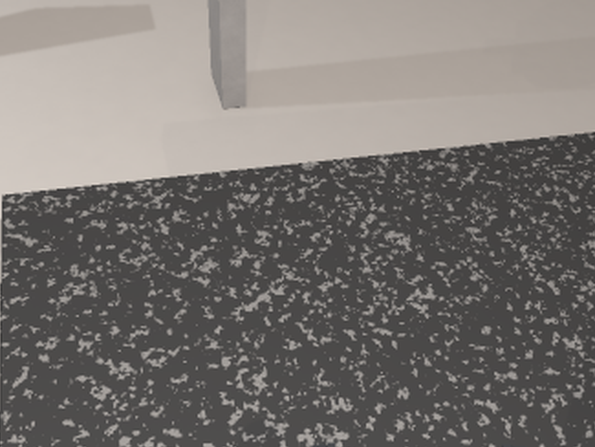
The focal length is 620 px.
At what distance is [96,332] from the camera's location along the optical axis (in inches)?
22.24

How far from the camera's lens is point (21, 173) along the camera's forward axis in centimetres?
163.6

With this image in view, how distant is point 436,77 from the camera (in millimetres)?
2123

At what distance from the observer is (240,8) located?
1.701m

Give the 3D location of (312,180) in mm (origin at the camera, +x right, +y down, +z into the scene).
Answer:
(19, -48, 738)

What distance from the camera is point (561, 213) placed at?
729 mm

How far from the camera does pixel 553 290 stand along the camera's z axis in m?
0.640

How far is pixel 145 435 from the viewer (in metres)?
0.495

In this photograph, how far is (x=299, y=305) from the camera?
60.3 cm

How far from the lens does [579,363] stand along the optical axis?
57.3 cm

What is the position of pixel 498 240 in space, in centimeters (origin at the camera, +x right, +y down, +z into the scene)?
(22.8, 2.0, 68.8)
